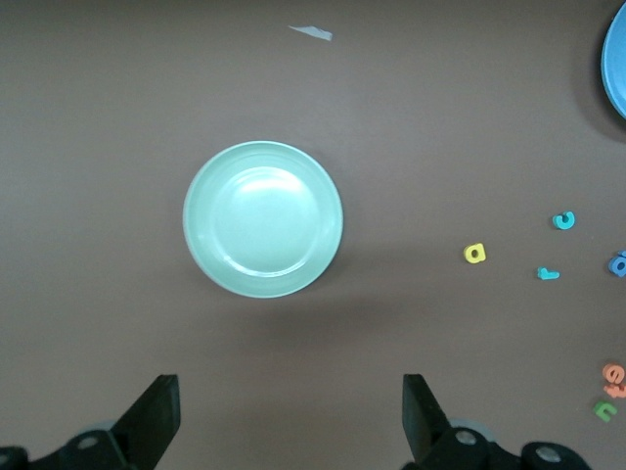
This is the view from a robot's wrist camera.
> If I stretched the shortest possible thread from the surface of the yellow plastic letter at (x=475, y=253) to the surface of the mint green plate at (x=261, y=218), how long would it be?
0.168 m
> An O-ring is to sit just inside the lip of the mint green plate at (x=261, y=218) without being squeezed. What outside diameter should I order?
0.187 m
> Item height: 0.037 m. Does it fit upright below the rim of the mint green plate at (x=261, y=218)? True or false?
false
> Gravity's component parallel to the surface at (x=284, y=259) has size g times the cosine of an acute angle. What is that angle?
88°
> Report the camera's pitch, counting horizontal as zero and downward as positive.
84°
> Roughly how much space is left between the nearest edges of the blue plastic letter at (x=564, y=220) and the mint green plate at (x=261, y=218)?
0.284 m
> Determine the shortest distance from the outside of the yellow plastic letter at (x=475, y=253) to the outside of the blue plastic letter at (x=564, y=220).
0.097 m
